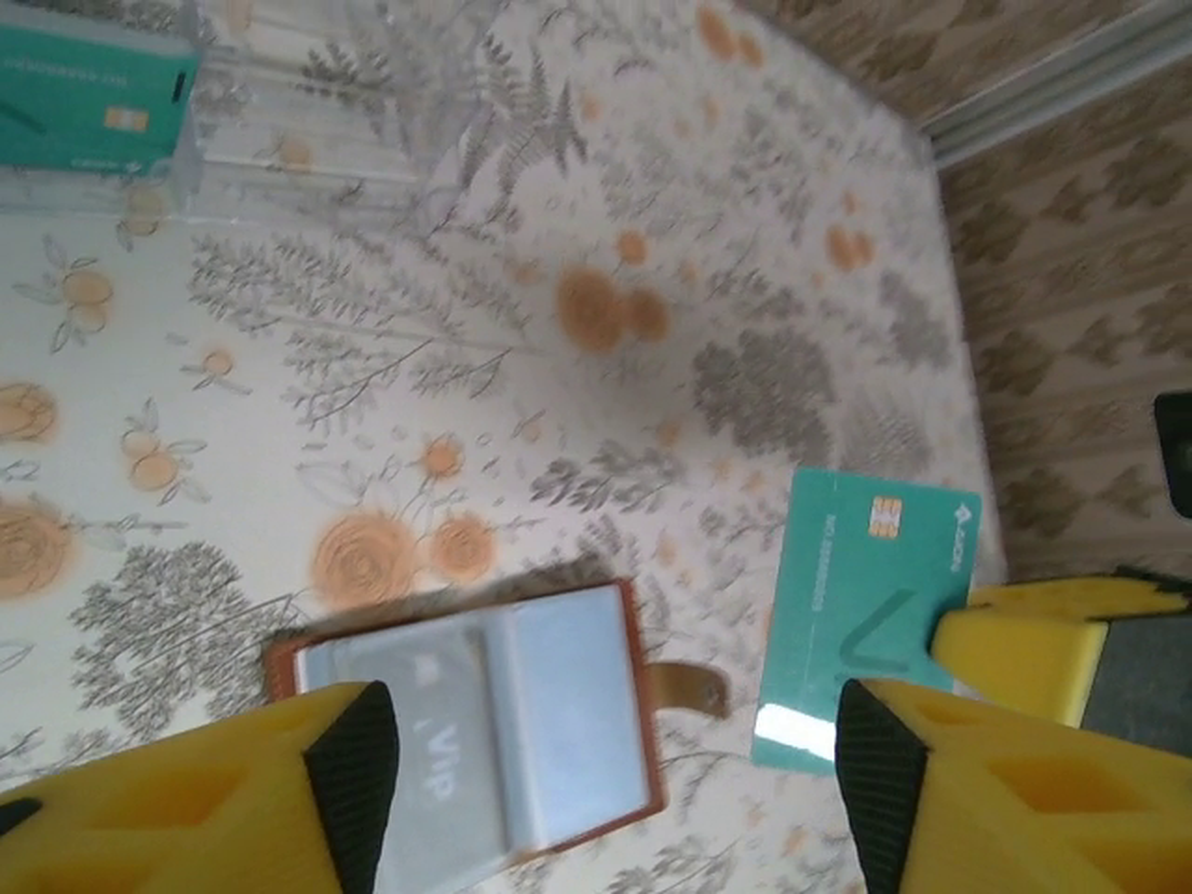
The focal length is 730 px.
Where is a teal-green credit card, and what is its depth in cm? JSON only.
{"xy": [880, 550], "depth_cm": 20.1}
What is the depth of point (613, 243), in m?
0.394
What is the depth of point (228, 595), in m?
0.238
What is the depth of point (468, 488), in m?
0.306
